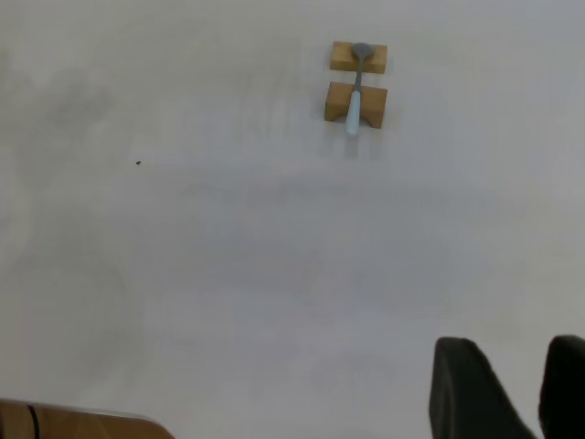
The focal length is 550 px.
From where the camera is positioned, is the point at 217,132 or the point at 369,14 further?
the point at 369,14

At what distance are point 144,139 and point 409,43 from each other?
0.310 m

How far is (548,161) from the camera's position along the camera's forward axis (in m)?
0.552

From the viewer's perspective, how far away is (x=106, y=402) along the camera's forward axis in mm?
445

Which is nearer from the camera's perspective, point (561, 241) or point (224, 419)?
point (224, 419)

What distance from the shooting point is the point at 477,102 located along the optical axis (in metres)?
0.586

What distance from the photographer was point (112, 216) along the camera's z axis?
0.523 meters

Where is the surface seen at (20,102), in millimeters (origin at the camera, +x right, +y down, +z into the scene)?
(-278, -126, 584)

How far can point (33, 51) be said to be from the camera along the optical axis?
0.617 metres

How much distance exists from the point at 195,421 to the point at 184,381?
0.106 feet

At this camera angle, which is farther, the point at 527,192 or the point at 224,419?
the point at 527,192

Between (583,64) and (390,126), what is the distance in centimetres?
23.2

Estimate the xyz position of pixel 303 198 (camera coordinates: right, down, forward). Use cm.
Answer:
(1.5, -2.5, 53.3)

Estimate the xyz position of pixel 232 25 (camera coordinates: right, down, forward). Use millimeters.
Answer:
(-63, -227, 638)

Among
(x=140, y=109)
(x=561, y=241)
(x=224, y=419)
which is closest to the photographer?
(x=224, y=419)

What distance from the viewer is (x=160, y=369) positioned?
0.457 metres

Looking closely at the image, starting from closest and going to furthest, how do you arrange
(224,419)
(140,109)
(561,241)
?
(224,419), (561,241), (140,109)

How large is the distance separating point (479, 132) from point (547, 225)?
11.6 cm

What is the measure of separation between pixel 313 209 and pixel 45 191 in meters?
0.256

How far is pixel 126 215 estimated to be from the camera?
1.716 feet

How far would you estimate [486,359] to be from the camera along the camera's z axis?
0.461m

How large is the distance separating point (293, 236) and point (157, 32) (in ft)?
0.979

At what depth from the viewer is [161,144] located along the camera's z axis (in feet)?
1.839
